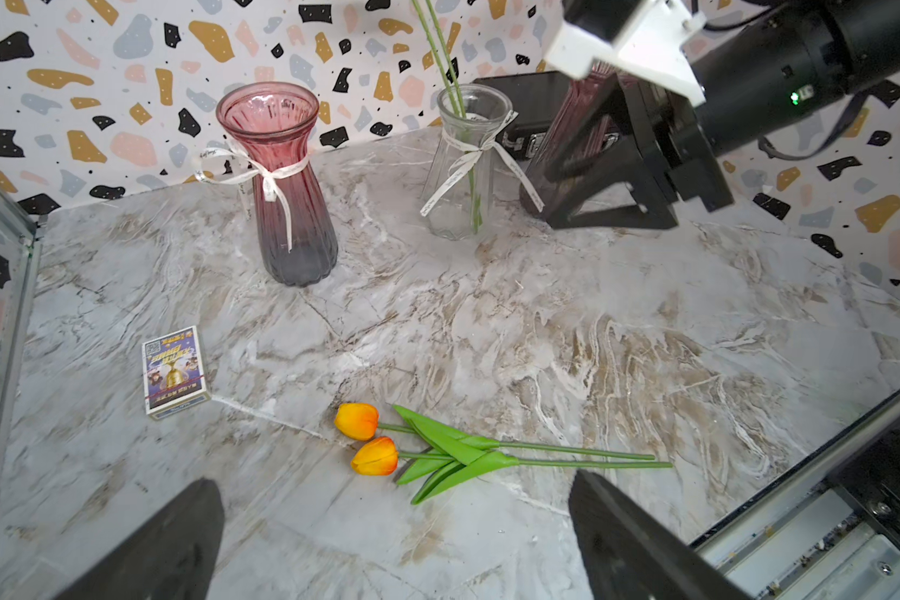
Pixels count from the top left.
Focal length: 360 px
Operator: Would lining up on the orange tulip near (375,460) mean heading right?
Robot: Nope.
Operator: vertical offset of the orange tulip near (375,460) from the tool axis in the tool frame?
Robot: 0.205 metres down.
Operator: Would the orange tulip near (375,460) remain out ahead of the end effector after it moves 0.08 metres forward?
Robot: Yep.
